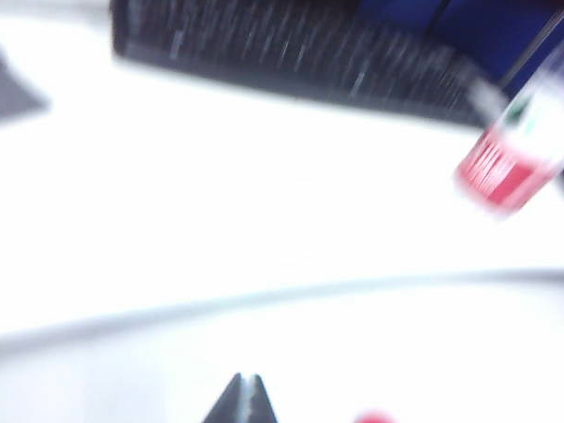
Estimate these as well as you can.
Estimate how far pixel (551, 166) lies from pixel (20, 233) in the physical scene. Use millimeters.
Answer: 336 mm
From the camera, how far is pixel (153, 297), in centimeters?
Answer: 22.2 cm
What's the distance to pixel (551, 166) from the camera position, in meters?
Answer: 0.300 m
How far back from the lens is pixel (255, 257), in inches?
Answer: 10.3 in
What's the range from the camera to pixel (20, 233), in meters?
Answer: 0.215 m
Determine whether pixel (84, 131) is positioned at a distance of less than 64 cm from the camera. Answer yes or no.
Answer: Yes
